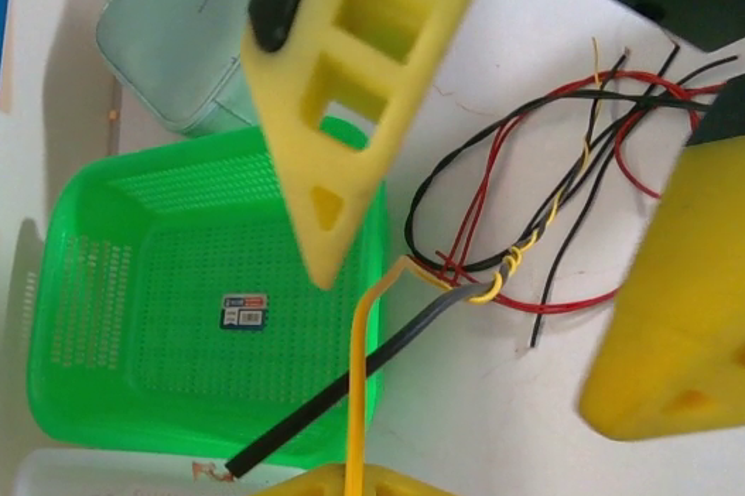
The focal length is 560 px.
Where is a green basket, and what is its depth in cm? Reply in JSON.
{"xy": [88, 317], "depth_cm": 57.5}
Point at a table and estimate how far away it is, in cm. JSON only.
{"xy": [512, 416], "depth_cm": 40.3}
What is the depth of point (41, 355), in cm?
53.7
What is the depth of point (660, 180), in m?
0.380
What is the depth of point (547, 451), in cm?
38.8
